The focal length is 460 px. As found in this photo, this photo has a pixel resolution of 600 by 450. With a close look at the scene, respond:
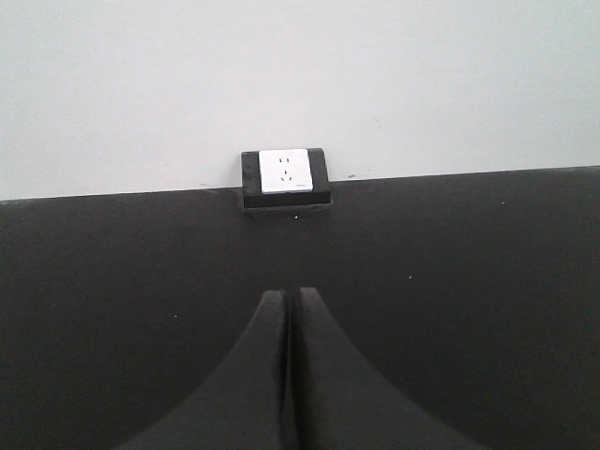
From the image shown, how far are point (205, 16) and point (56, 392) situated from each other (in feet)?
1.78

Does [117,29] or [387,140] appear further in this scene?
[387,140]

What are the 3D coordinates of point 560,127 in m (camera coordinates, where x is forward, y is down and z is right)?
(0.869, -0.144, 0.503)

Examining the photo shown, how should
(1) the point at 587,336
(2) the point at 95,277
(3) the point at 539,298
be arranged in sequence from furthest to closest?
(2) the point at 95,277
(3) the point at 539,298
(1) the point at 587,336

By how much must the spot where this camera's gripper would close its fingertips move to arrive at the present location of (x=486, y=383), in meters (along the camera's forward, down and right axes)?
(0.319, 0.139, 0.184)

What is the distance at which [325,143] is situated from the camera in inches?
32.75

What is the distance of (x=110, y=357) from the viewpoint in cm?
47.3

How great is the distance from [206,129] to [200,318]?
0.38m

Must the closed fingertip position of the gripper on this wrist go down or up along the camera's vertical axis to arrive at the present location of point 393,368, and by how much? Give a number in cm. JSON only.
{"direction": "down", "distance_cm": 13.2}

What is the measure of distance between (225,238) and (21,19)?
0.44 meters

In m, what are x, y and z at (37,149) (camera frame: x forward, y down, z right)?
(0.772, -0.091, -0.418)

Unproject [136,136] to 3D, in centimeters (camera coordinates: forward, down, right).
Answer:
(78.4, -11.5, -26.0)

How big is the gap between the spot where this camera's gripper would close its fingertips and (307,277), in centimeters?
47.5

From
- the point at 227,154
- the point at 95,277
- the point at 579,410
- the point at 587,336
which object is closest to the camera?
the point at 579,410

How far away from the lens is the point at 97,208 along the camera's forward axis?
0.77 m

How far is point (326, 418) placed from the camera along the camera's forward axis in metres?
0.06

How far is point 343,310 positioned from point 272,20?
45.8cm

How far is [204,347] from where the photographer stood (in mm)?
485

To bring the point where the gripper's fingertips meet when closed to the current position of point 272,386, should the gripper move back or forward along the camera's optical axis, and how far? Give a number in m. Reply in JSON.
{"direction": "back", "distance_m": 0.047}

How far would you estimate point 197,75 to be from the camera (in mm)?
748

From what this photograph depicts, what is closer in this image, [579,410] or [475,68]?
[579,410]

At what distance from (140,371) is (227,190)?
0.42 m

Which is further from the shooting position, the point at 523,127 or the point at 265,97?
the point at 523,127

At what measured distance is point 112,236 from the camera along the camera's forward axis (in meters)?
0.68

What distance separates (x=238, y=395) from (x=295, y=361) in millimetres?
32

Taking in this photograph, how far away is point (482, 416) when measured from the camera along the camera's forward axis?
0.41 metres

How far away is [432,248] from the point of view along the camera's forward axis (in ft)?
2.13
